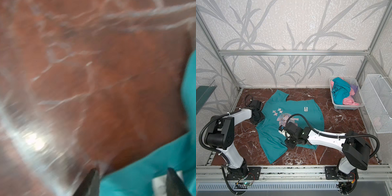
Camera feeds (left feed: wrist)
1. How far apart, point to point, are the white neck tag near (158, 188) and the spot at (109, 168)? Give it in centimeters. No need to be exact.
3
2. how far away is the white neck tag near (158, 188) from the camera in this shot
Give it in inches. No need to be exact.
4
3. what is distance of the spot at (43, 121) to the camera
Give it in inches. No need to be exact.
4
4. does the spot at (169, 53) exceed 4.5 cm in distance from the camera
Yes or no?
yes
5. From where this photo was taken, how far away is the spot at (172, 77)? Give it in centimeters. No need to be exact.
9
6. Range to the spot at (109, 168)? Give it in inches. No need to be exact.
4
